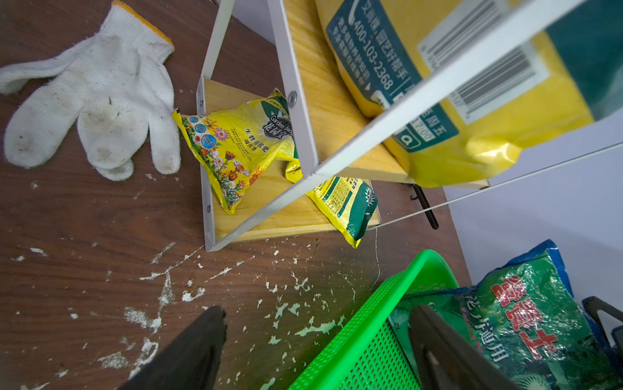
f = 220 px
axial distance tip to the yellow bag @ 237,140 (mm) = 180
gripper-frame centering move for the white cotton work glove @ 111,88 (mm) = left: 207, up: 76
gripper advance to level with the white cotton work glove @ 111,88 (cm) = 18
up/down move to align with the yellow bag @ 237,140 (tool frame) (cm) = up: 3
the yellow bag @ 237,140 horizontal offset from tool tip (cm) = left: 9
